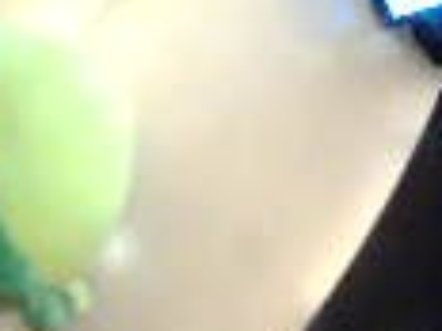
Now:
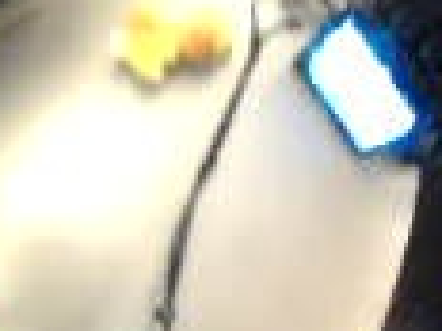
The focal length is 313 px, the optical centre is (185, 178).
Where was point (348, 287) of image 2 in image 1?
[347, 165]
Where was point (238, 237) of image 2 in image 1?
[228, 63]
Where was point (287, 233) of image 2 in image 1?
[288, 77]
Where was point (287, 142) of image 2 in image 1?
out of view
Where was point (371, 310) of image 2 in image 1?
[367, 202]
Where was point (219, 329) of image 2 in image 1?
[187, 167]
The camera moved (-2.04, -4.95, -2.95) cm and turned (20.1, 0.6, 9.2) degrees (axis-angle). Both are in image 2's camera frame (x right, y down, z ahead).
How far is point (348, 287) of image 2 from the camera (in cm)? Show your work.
In image 1: (347, 165)
Lens distortion: too large to triangulate
Depth by eye: about 23.8 cm
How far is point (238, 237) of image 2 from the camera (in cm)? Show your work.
In image 1: (228, 63)
Lens distortion: too large to triangulate
Depth by eye: about 22.2 cm
